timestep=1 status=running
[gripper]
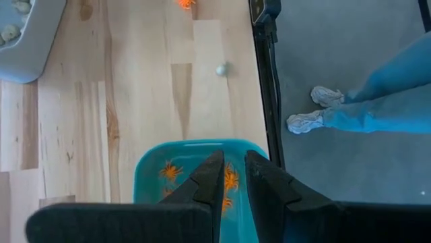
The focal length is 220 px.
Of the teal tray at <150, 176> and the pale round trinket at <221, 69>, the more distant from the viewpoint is the pale round trinket.
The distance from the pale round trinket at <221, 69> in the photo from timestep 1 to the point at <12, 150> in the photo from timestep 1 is 30.2 centimetres.
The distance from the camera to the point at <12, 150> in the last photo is 28.1 centimetres.
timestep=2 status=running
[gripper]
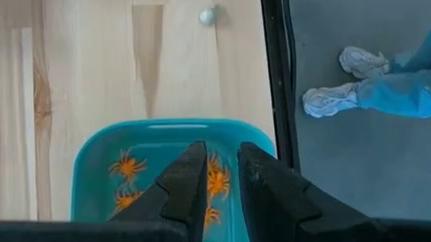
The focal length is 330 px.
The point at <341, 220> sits 6.2 centimetres from the camera.
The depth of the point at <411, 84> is 91.6 centimetres.
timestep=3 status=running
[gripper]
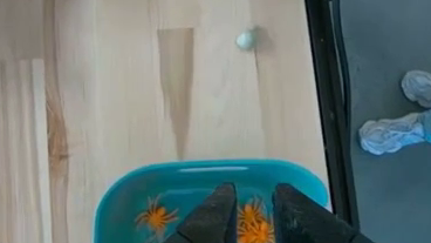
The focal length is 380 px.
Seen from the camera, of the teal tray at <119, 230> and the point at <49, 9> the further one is the point at <49, 9>.
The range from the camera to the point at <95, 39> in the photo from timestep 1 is 31.4 centimetres.
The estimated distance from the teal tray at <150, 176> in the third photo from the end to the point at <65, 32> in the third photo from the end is 24.1 centimetres.
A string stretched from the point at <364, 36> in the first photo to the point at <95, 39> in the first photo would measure 157.3 centimetres.
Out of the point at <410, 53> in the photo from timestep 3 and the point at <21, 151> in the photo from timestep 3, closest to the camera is the point at <21, 151> in the photo from timestep 3.
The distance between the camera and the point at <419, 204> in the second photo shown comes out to 127.4 centimetres.
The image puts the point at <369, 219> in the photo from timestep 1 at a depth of 3.5 centimetres.
